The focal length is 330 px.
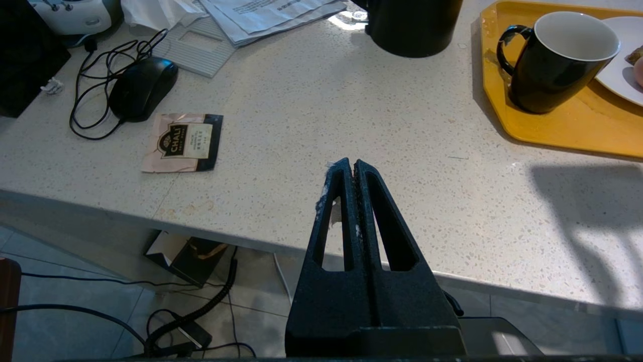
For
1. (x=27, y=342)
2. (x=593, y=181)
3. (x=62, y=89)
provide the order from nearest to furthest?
(x=593, y=181)
(x=62, y=89)
(x=27, y=342)

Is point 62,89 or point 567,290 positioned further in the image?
point 62,89

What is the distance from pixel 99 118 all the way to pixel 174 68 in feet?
0.419

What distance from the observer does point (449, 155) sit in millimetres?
407

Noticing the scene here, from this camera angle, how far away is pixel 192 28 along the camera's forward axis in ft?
1.796

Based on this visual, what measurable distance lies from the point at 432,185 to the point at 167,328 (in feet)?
3.716

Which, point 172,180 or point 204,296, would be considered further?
point 204,296

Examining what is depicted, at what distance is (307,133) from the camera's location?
432 millimetres

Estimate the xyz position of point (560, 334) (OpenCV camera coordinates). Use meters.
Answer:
(0.789, 0.493, 1.047)

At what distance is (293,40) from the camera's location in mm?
533

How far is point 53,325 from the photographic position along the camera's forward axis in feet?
3.915

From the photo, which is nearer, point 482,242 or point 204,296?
point 482,242

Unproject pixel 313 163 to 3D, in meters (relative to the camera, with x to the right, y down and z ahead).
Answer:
(-0.010, -0.026, 0.406)

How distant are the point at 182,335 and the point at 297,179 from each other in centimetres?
103.8

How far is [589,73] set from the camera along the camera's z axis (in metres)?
0.358

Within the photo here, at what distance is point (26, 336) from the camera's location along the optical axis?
1.172 meters

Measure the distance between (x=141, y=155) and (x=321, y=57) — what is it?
299 mm

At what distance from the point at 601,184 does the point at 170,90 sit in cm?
58.4

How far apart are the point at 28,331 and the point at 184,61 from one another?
1.322 meters

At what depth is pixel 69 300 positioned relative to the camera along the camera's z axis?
124.3 cm

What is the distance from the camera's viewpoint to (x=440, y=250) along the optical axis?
34.5 centimetres

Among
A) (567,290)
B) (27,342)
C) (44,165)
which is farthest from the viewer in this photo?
(27,342)

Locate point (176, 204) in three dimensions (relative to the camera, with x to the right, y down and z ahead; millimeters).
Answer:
(-173, 25, 388)
